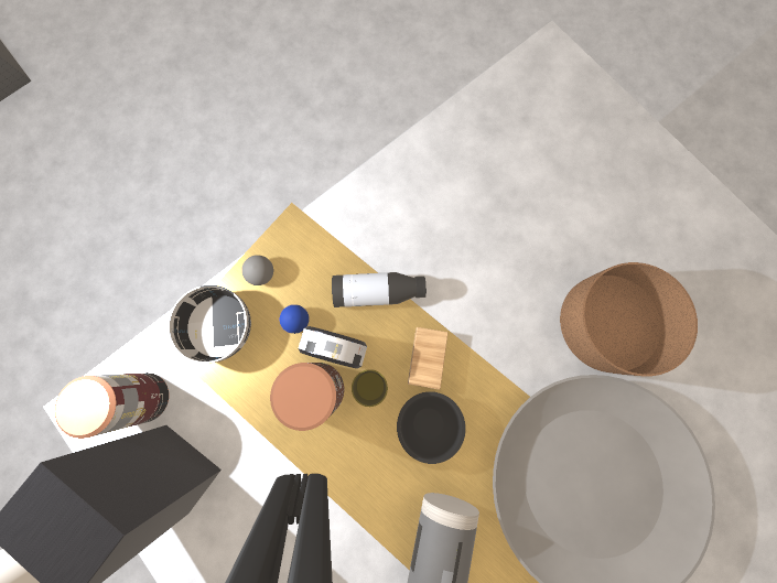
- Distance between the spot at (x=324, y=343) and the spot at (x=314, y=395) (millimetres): 64
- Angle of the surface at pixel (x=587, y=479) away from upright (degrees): 90
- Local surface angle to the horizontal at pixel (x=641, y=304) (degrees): 0
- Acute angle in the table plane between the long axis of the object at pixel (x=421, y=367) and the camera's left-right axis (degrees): 81
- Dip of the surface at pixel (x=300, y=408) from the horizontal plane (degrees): 0
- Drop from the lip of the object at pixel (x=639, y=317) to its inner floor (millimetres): 61
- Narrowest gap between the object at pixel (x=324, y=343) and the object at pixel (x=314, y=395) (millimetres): 6
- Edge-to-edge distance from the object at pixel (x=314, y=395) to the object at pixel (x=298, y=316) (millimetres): 44
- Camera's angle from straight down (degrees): 10
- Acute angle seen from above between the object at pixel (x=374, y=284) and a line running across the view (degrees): 3
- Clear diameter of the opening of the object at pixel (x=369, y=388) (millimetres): 43
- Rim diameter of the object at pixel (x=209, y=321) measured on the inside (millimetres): 99
